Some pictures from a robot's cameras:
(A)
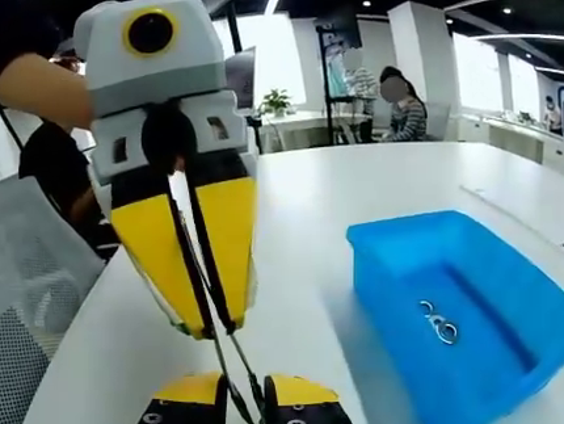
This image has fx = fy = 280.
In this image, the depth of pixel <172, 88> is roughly 13.2 cm.
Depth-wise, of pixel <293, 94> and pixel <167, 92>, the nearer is pixel <167, 92>.
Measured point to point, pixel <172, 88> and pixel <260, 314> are 16.7 cm apart.
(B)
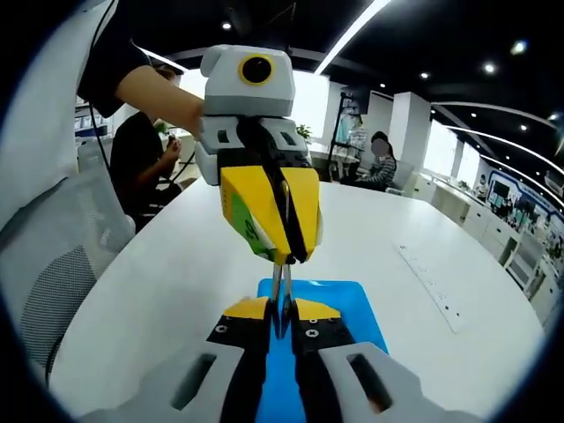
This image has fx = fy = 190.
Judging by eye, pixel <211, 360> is 4.8 cm from the camera.
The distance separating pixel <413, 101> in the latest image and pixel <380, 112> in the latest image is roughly 103.2 cm.
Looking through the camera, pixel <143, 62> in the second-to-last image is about 11.4 cm away.
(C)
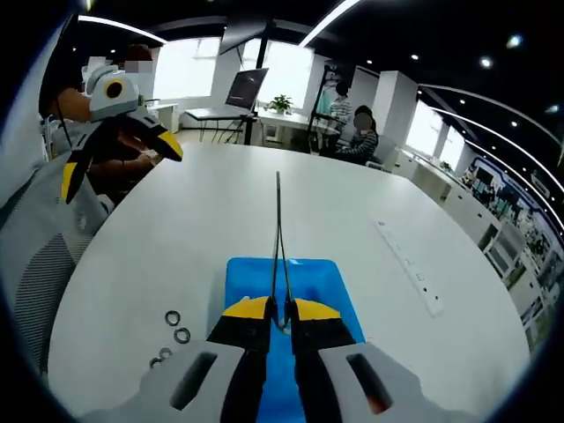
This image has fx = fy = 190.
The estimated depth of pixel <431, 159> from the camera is 390.0 cm.
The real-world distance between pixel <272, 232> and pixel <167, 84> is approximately 504.3 cm.
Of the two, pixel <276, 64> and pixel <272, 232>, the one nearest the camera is pixel <272, 232>.
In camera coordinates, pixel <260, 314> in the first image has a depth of 20.1 cm.
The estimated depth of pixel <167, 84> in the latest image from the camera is 301.4 cm.
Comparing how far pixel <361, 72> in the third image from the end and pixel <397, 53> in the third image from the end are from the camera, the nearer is pixel <361, 72> in the third image from the end.
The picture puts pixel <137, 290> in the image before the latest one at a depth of 18.5 cm.
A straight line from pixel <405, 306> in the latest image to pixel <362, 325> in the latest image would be 9.3 cm long.
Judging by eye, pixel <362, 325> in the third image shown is 19.1 cm from the camera.
